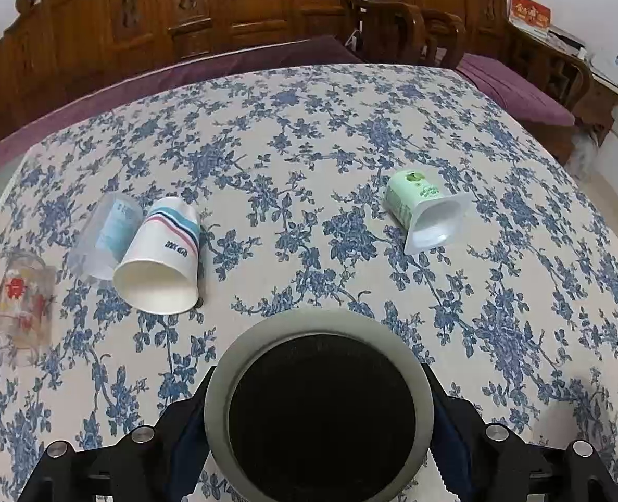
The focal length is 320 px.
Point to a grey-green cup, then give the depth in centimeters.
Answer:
(316, 361), 8.7 centimeters

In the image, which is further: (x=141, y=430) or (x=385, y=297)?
(x=385, y=297)

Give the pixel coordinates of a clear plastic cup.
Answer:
(105, 236)

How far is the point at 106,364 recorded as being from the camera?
0.223 meters

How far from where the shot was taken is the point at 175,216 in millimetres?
256

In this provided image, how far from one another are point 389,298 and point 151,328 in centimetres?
20.5

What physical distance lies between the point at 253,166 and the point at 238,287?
0.164 m

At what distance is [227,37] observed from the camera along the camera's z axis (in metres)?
0.984

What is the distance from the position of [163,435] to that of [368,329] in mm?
67

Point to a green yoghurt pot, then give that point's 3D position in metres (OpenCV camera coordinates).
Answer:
(420,210), at (0.093, -0.036, 0.255)

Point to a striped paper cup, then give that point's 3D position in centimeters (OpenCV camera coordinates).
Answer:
(163, 262), at (-10.4, 0.6, 21.3)

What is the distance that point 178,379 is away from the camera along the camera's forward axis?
0.718ft

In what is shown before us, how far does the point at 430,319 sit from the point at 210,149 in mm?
336

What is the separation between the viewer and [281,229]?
0.309m

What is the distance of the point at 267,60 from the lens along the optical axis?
88.8cm

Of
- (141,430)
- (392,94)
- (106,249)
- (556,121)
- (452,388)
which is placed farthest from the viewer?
(556,121)

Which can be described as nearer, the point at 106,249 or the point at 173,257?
the point at 173,257

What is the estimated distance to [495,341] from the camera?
23.5 centimetres

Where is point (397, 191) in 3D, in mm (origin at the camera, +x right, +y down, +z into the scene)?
(82, -57, 287)

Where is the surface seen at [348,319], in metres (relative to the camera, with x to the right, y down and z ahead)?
(0.011, 0.019, 0.089)

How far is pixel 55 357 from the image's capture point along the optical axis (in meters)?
0.223
